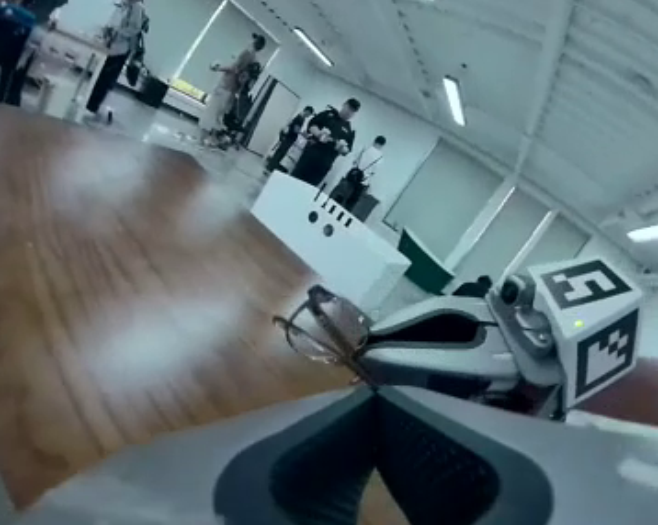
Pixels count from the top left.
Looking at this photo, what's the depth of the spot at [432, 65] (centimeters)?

roughly 305.3 centimeters

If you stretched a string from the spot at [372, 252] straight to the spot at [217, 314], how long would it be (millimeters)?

roughly 1898 millimeters

